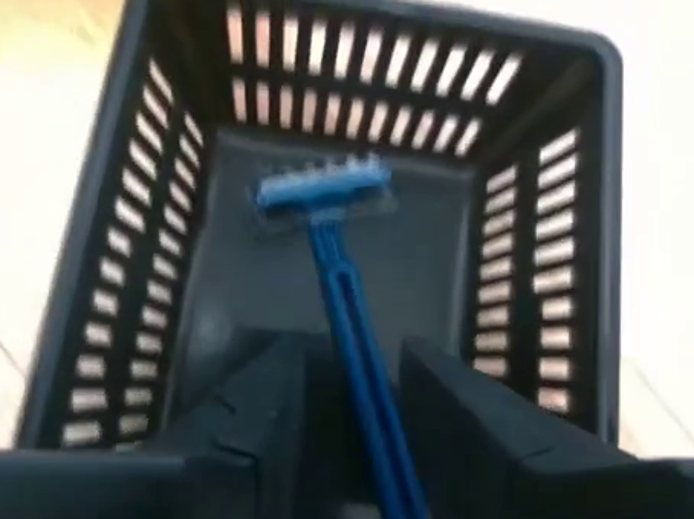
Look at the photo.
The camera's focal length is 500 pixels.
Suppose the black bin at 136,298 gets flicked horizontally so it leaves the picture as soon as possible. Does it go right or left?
Left.
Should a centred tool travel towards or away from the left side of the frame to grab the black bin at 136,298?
Towards.
